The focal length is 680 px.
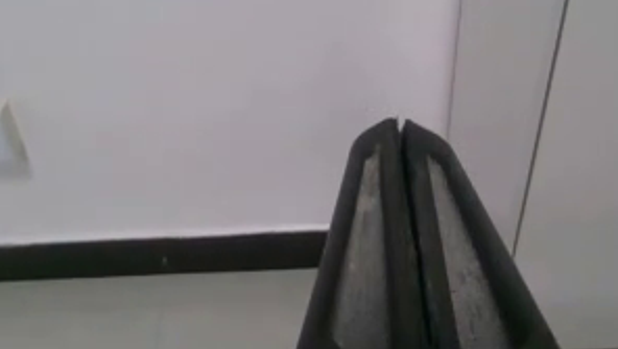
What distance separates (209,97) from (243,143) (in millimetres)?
60

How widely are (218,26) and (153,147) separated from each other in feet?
0.484

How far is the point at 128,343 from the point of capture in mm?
726

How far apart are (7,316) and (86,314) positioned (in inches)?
3.35

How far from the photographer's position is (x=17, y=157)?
2.236ft

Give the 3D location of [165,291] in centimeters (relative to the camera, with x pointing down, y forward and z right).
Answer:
(13.1, 77.1, -16.1)

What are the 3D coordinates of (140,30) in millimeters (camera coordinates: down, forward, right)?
(-128, 613, -150)

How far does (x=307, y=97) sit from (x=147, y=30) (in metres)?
0.159

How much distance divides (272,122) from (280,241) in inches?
5.85

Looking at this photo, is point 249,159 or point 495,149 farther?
point 249,159

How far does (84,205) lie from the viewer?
2.381ft

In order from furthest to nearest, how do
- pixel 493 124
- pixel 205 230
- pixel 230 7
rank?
pixel 205 230 → pixel 230 7 → pixel 493 124

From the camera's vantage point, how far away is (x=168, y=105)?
0.659 metres

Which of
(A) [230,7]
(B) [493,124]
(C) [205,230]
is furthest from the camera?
(C) [205,230]

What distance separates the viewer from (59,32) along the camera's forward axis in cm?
61.2

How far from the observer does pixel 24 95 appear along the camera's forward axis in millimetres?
646

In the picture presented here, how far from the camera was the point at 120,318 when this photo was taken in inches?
29.41

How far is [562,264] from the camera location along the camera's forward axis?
518 mm

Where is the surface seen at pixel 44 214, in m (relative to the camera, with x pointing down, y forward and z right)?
(0.042, 0.731, -0.279)

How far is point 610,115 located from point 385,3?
0.805ft

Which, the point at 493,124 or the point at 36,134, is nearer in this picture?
the point at 493,124

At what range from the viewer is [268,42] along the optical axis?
0.625 meters

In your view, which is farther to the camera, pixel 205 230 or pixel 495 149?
pixel 205 230
